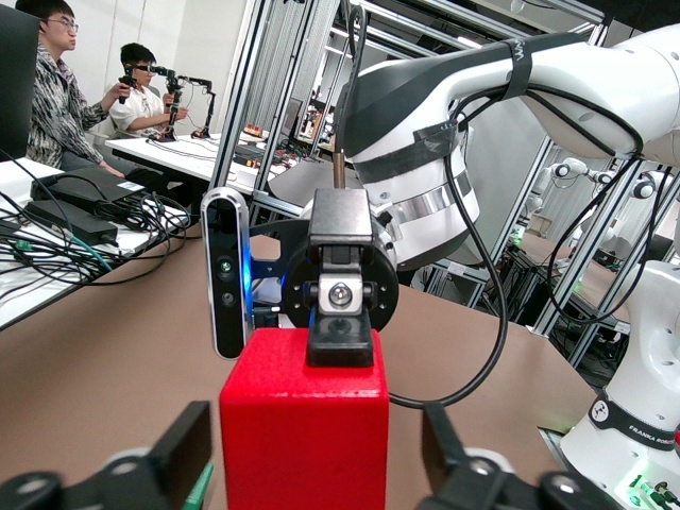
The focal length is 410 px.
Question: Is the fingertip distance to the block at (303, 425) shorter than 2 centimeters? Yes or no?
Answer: no

